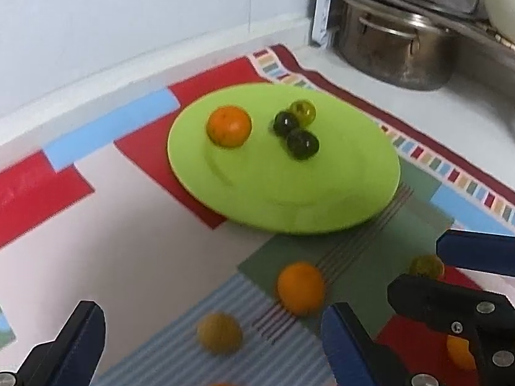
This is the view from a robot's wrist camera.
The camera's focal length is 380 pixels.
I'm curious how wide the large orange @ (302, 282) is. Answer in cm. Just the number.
3.3

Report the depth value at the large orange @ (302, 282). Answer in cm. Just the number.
23.8

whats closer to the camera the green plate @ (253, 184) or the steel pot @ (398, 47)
green plate

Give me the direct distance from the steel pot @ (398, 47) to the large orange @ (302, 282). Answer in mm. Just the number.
382

